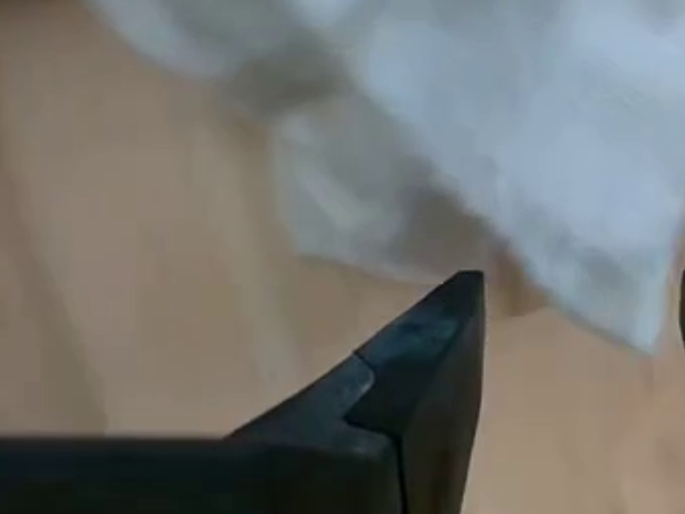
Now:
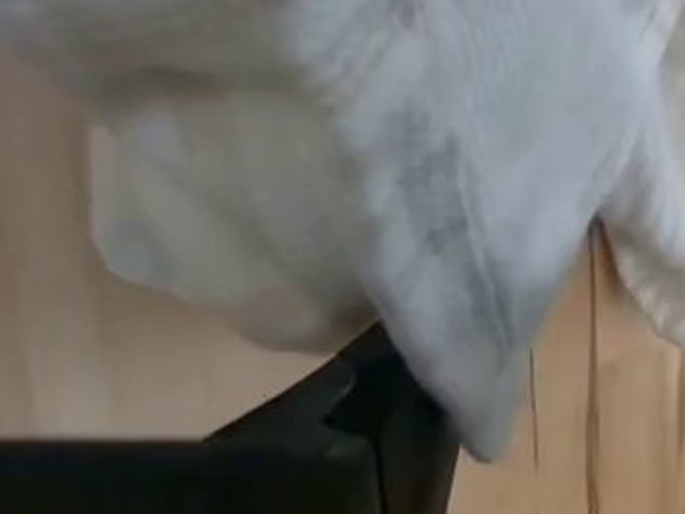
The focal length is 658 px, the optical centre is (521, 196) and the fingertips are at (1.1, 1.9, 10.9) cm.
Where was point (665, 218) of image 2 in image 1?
out of view
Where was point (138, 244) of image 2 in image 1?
[309, 222]
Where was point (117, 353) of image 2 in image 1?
[310, 317]
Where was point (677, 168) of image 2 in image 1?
out of view
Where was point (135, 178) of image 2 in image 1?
[295, 169]
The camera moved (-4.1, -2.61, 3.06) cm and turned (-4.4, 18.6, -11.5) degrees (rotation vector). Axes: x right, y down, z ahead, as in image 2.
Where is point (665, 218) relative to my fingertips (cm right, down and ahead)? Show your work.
Same point in image 1: out of view, so can't triangulate
Depth ≈ 19.1 cm
Right of the camera = (x - centre x) * depth / focal length = (665 - 521) * 19.1 / 658 = 4.2 cm
Down from the camera = (y - centre y) * depth / focal length = (218 - 196) * 19.1 / 658 = 0.6 cm
Offset = (right, down, depth) - fingertips = (4.2, 0.6, 19.1) - (1.1, 1.9, 10.9) = (3.1, -1.3, 8.2) cm
Is that point where the fingertips would close? no
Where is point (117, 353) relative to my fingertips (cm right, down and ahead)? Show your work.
Same point in image 1: (310, 317)
Lens distortion: small
Without the rotation = (310, 317) rotated by (4.4, -18.6, 11.5) degrees = (21, 207)
Parallax in y = 207 - 353 = -146 px
Pixels from centre = 207 - 196 = 11 px
Depth = (focal length * move down - pixels from centre * move ahead) / parallax = (658 * (-2.61) - 11 * 3.06) / (-146) = (-1717.38 - 33.66) / (-146) = -1751.04 / (-146) = 12.0 cm
Right of the camera = (x - centre x) * depth / focal length = (117 - 521) * 12.0 / 658 = -7.4 cm
Down from the camera = (y - centre y) * depth / focal length = (353 - 196) * 12.0 / 658 = 2.9 cm
Offset = (right, down, depth) - fingertips = (-7.4, 2.9, 12.0) - (1.1, 1.9, 10.9) = (-8.5, 1.0, 1.1) cm
Is that point where the fingertips would close? no
